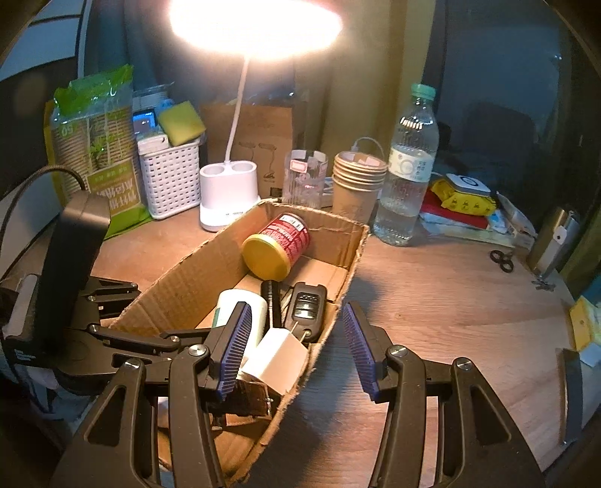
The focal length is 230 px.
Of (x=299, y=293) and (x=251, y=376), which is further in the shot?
(x=299, y=293)

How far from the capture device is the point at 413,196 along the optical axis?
280 mm

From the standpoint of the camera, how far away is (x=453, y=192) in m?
0.351

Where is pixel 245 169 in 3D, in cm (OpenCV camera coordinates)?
(-8.6, -12.6, 36.1)

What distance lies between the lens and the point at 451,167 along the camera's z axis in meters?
0.503

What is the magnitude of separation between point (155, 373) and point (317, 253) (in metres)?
0.234

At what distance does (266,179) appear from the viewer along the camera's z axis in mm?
386

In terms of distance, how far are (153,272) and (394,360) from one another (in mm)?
283

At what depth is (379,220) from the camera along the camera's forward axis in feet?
1.093

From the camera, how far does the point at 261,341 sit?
171 millimetres

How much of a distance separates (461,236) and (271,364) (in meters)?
0.408

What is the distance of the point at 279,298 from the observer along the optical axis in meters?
0.221

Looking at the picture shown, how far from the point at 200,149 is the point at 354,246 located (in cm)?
31.2

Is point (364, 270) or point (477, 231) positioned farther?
point (477, 231)

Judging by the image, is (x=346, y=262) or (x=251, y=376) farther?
(x=346, y=262)

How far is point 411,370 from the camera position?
0.207 ft

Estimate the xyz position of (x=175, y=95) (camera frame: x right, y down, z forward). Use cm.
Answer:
(-27.6, -34.2, 39.2)

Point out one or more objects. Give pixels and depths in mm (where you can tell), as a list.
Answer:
- white charger plug [274, 356]: 144 mm
- gold lid [276, 246]: 220 mm
- green label [216, 317]: 165 mm
- water bottle [407, 169]
- black pen [271, 300]
- white basket [169, 176]: 307 mm
